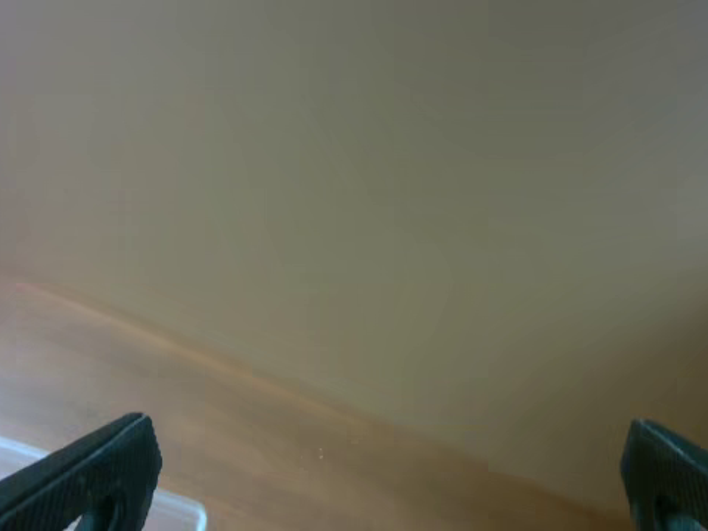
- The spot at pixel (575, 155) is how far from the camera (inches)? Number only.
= 21.9
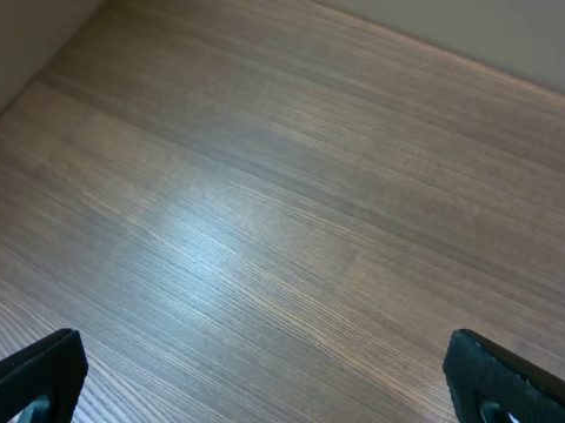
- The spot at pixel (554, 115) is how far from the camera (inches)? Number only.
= 17.1
